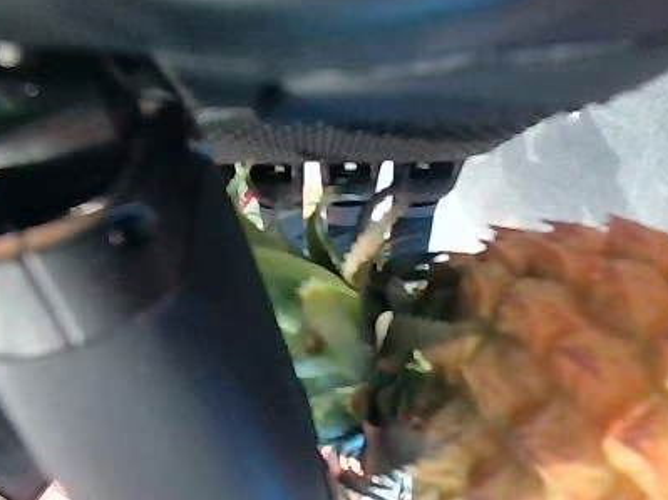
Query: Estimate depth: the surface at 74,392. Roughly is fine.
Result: Around 58 mm
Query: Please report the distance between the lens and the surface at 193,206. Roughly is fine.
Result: Around 60 mm
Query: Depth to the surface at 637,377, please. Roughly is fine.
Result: Around 103 mm
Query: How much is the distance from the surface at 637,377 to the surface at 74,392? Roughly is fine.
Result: Around 103 mm
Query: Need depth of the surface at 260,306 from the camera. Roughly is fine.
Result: Around 71 mm
